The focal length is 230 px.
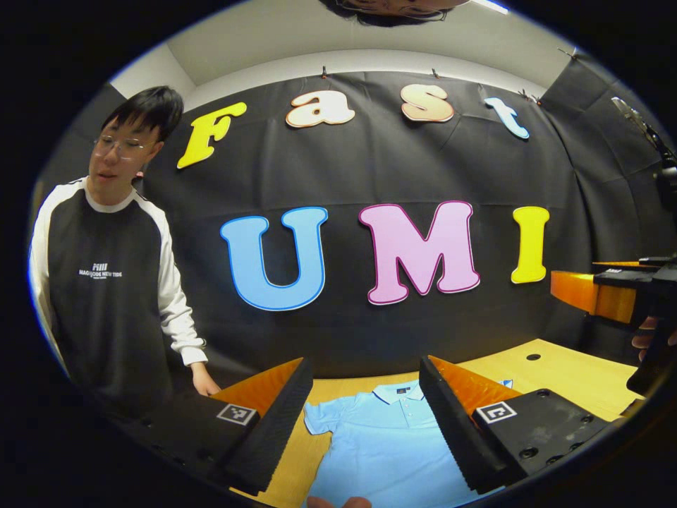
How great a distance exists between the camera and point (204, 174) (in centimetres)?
64.0

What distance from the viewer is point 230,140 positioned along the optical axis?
65.0 centimetres

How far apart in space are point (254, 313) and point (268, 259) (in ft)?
0.639

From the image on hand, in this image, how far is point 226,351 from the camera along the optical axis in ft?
2.201

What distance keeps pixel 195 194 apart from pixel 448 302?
0.914 metres

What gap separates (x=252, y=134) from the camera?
0.651 metres

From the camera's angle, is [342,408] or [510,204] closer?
[342,408]

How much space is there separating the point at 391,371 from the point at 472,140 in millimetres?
963

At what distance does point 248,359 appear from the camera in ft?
2.259

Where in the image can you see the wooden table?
(570, 367)

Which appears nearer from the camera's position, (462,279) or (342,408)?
(342,408)

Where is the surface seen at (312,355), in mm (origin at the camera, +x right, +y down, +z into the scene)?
(-96, 371, 670)

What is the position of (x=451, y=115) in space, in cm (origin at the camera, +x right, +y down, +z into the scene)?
(40.0, -60.6, 62.9)

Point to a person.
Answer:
[104, 283]

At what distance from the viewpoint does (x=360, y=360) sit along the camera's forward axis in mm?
665

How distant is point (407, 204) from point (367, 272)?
0.835 ft

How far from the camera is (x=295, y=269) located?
63.5 cm

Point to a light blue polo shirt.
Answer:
(379, 445)

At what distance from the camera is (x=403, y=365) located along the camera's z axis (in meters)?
0.656
